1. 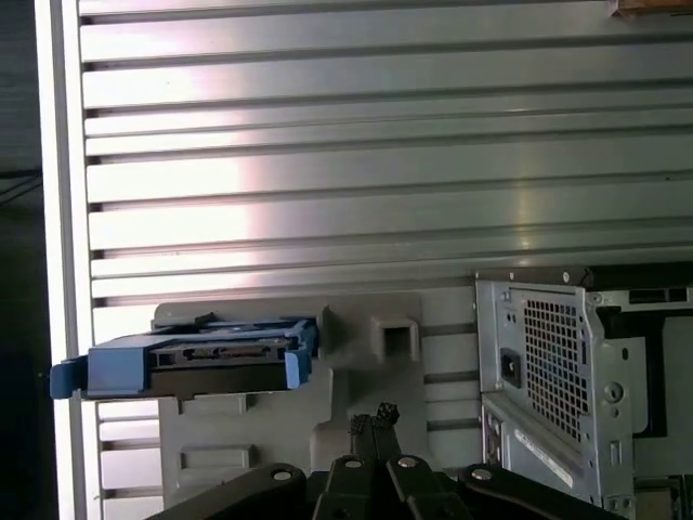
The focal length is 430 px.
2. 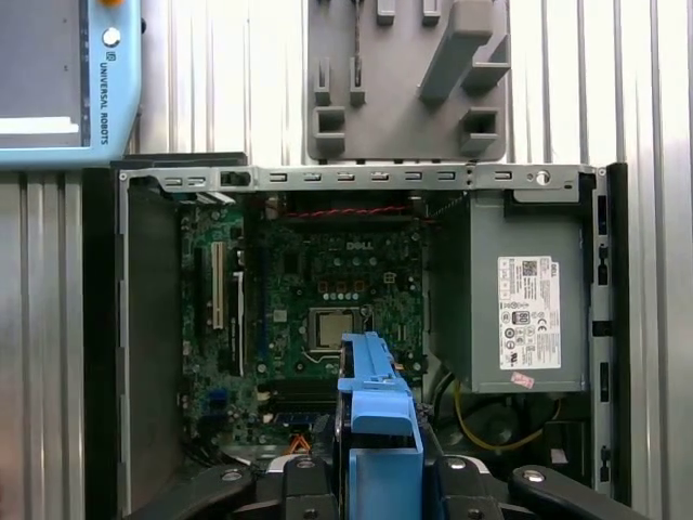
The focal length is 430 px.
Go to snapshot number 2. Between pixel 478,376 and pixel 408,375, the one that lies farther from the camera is pixel 408,375.
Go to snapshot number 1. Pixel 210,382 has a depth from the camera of 7.9 inches.
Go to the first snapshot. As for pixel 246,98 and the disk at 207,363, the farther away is pixel 246,98.
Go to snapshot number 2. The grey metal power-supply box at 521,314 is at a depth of 11.6 inches.
